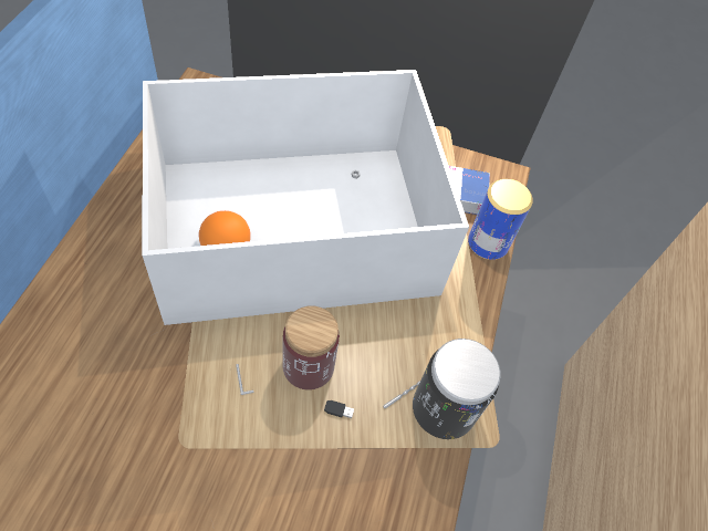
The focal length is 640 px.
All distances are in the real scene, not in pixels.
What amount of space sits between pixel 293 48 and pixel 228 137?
1.351 ft

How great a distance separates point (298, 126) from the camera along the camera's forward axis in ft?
3.328

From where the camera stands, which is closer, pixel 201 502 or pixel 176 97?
pixel 201 502

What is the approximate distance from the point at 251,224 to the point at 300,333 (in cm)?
28.0

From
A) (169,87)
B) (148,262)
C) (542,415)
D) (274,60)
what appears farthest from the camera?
(542,415)

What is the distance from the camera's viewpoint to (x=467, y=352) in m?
0.754

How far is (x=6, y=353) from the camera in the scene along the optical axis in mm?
835

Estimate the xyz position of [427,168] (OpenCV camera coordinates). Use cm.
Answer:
(10.8, -14.2, 93.5)

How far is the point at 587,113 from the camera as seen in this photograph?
7.052 feet

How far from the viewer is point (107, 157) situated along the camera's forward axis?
3.765 feet

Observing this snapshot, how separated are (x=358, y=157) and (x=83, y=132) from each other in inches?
17.97

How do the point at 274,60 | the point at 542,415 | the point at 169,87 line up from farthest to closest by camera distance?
the point at 542,415 → the point at 274,60 → the point at 169,87

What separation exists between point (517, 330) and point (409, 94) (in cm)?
86.3

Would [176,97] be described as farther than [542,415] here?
No

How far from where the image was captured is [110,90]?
42.78 inches

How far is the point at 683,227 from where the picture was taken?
75.06 inches

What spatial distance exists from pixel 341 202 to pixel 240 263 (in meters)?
0.284

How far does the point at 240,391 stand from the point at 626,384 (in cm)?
73.5

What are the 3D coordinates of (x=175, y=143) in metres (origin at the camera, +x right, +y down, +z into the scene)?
(-0.280, -0.192, 0.998)

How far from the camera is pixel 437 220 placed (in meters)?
0.912

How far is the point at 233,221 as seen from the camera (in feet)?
2.942

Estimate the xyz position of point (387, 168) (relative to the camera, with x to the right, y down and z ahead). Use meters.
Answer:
(0.057, -0.164, 1.076)
